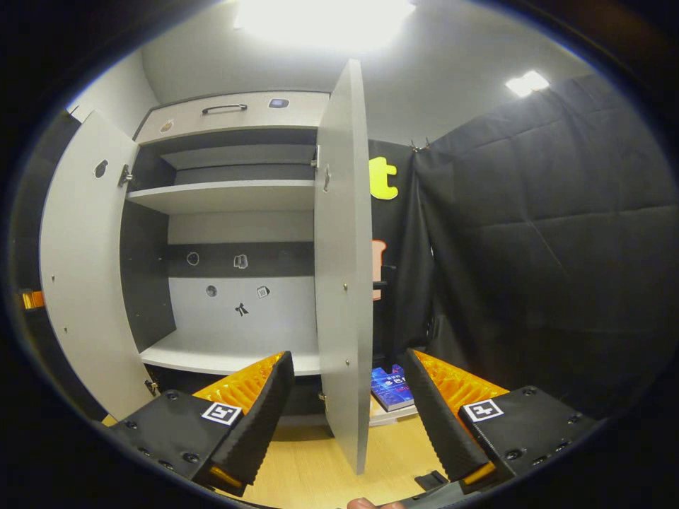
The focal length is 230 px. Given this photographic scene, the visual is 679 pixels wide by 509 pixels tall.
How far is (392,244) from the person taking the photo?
42.89 inches

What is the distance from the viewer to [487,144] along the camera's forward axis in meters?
0.674

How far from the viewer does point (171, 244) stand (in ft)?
2.013

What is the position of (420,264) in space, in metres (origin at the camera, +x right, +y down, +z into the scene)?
(0.399, 0.056, 1.067)

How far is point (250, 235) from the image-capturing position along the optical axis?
0.676 metres

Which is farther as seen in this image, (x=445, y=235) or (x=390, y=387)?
(x=445, y=235)

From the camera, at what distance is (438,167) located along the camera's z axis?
3.216ft

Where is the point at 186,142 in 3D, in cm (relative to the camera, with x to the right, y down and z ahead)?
(-39.2, -32.4, 41.0)

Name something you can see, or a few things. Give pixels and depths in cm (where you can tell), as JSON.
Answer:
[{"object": "book", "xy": [392, 387], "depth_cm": 60.9}, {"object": "wooden floor", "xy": [304, 474]}]

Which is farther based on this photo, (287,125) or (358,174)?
(287,125)

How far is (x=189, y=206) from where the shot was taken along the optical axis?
1.698 feet

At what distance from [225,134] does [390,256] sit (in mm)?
906

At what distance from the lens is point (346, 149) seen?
217mm

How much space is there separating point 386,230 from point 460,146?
59.8 cm

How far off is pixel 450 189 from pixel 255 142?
82.6 centimetres

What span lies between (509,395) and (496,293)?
0.799m

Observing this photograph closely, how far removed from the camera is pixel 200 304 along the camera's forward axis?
0.626 meters

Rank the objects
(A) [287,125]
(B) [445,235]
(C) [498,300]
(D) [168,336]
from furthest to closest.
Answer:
(B) [445,235] → (C) [498,300] → (D) [168,336] → (A) [287,125]
